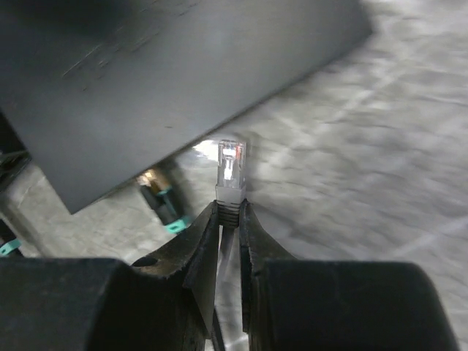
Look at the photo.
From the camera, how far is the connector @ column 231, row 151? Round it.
Around 13 centimetres.
